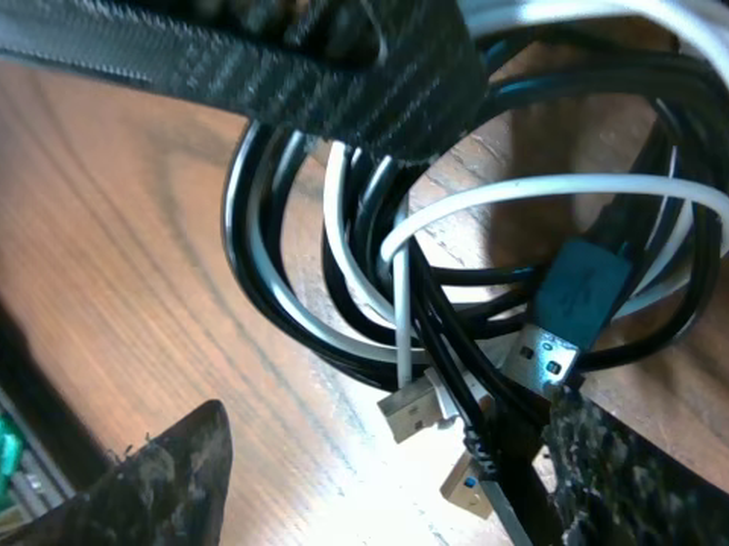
Does the spot at pixel (284, 203) appear deeper in the image than the spot at pixel (34, 446)? Yes or no?
Answer: no
I'm wondering how far the spot at pixel (0, 217) is from the spot at pixel (667, 272). Use centimetres. Just the number.
Answer: 31.8
Does the camera see the spot at pixel (667, 272) at a greater distance than the spot at pixel (135, 323)? Yes or no?
Answer: no
What's the camera depth reading for the spot at pixel (0, 175) in centimetres? Just the number.
Answer: 26.8
